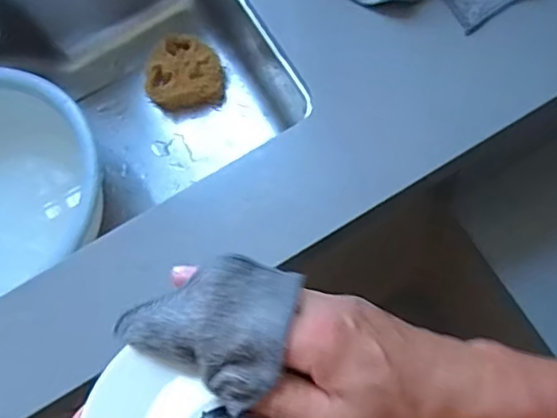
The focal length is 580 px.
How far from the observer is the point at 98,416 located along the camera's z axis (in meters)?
0.30

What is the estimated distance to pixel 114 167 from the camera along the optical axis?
815 millimetres

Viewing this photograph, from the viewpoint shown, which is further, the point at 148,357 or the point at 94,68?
the point at 94,68

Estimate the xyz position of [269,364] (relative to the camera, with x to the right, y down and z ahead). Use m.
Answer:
(-0.003, 0.078, 0.289)

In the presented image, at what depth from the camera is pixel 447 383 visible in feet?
0.91

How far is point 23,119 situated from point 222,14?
31.0 centimetres

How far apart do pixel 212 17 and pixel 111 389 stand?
0.65 meters

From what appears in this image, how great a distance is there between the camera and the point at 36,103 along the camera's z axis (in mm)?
864

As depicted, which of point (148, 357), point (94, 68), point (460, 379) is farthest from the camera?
point (94, 68)

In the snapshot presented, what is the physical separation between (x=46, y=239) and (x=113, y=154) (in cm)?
16.5

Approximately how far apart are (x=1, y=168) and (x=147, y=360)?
0.64 m

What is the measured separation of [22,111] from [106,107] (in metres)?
0.11

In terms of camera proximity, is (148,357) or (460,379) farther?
(148,357)

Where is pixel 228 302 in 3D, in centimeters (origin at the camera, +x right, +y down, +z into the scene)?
(-2.4, 5.0, 30.4)

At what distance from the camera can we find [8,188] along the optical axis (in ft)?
2.83

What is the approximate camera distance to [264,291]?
0.31 meters

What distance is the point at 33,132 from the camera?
2.855ft

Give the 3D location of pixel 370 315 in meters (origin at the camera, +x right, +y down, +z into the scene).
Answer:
(0.050, 0.058, 0.303)

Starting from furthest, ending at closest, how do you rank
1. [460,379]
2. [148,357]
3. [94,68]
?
[94,68] > [148,357] > [460,379]

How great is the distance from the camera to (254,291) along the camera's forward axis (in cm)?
31.1

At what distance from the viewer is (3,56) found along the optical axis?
83.8cm

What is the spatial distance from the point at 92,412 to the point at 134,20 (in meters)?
0.69
